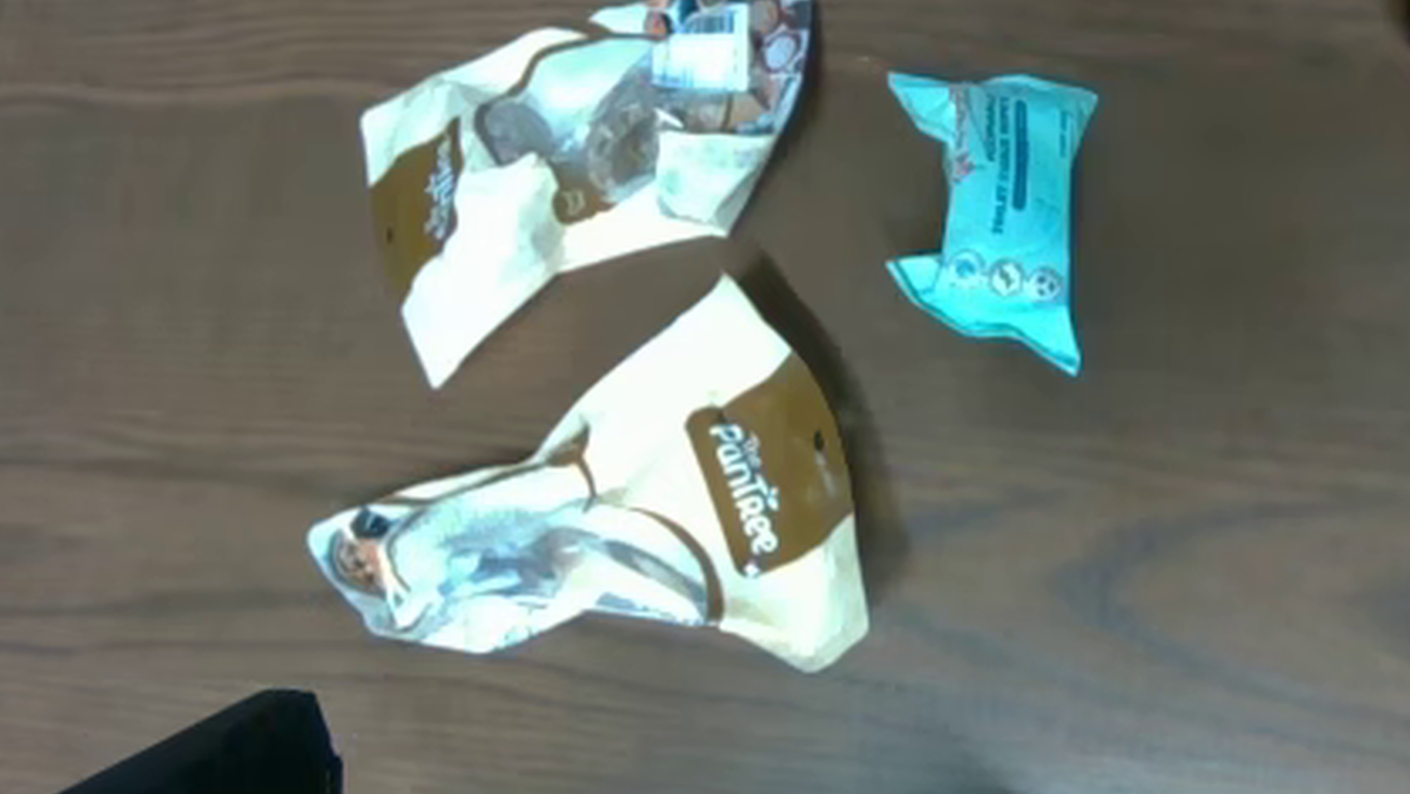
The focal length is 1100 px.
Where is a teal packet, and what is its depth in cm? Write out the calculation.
Position in the image: (994, 284)
Edges: (976, 339), (993, 80)
Apparent size = √((993 - 976)² + (339 - 80)²) = 260 px
Real size ≈ 10.5 cm
Depth = focal length × real size / apparent size = 1100 × 10.5 / 260 = 44.4 cm
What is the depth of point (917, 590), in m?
0.426
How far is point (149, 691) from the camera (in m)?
0.479
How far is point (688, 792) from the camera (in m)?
0.424
